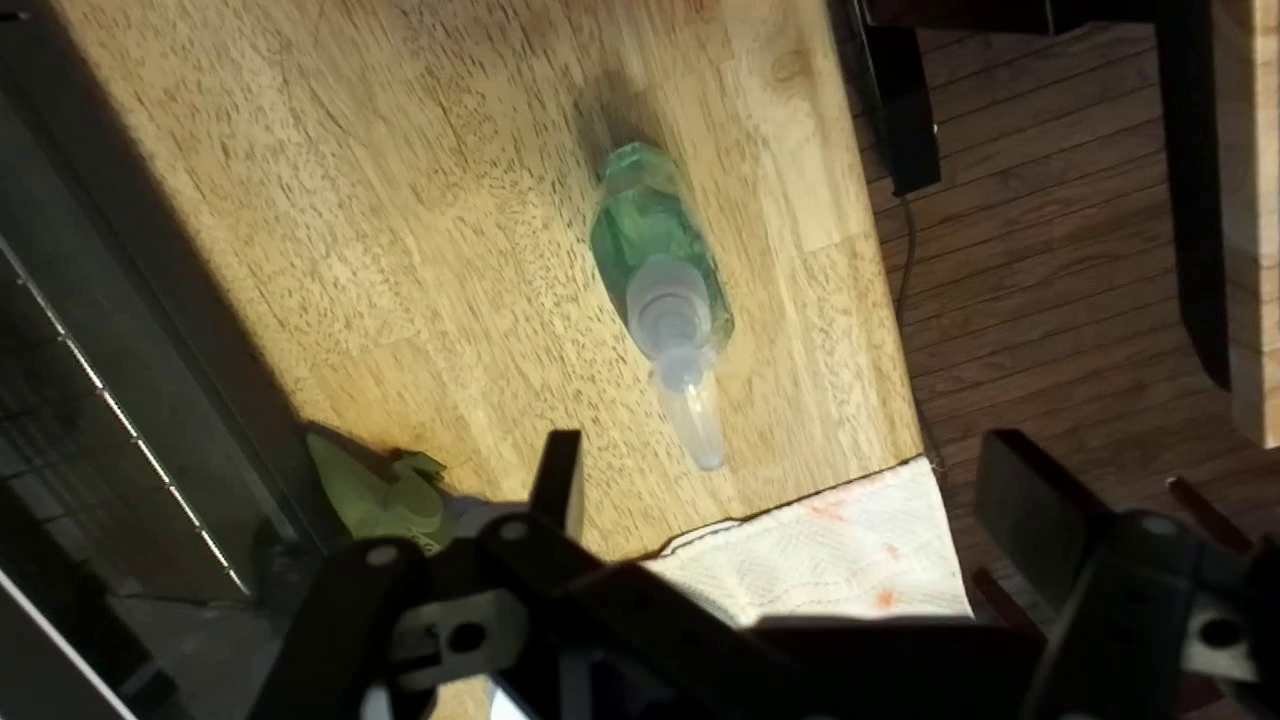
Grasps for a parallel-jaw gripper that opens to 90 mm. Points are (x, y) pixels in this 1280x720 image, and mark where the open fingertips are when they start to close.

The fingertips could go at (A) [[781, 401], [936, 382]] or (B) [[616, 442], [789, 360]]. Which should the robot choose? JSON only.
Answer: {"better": "B", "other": "misses"}

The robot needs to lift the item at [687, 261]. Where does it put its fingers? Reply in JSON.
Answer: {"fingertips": [[609, 405], [765, 304]]}

